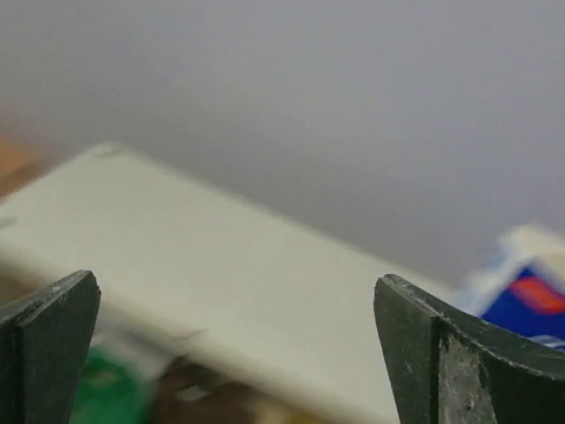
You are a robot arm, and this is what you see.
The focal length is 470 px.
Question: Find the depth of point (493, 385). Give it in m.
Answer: about 0.082 metres

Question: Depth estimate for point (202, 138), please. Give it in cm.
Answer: about 55.4 centimetres

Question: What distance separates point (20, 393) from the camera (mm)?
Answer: about 92 millimetres

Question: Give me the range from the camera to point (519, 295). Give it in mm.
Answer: about 332 millimetres

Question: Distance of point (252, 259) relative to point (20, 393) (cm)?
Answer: about 31.5 centimetres

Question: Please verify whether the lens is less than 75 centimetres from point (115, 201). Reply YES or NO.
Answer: YES

